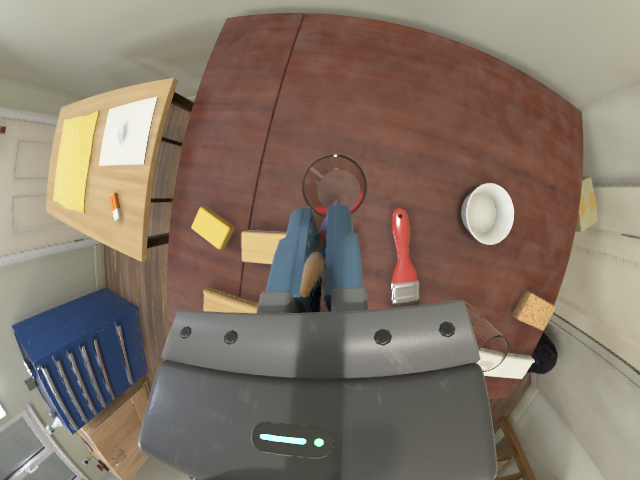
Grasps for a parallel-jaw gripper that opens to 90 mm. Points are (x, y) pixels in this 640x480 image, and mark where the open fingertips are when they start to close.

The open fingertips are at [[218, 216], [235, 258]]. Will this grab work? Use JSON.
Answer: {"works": false, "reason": "finger_hits_object"}

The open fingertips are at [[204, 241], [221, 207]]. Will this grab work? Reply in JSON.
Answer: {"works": true}

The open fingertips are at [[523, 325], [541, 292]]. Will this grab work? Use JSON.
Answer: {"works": true}

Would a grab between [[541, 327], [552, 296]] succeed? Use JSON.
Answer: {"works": false, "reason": "slips"}

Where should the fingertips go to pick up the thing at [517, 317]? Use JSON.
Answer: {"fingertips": [[524, 325], [540, 292]]}

